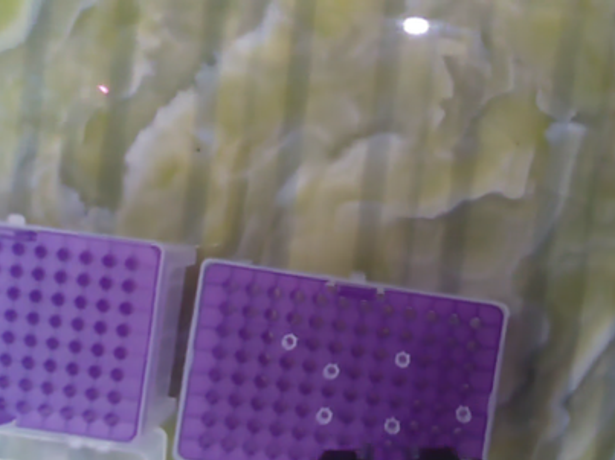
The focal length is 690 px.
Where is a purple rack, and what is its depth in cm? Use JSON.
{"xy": [339, 364], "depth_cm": 26.8}
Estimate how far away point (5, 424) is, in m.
0.275
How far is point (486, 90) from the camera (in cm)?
31.0
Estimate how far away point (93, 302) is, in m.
0.271
